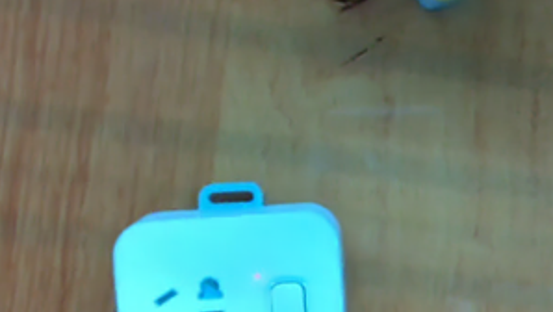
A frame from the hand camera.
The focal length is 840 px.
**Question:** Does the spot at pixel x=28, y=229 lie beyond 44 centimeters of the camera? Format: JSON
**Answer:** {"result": false}

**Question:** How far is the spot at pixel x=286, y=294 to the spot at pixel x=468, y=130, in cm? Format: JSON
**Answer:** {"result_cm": 8.9}

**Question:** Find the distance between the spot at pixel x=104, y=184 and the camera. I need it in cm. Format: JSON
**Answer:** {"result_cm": 31.1}

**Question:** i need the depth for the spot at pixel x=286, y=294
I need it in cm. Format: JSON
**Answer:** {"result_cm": 27.9}

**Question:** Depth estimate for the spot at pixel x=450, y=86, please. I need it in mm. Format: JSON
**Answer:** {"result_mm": 301}

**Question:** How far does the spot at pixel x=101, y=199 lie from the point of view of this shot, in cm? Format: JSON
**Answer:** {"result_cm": 31.2}

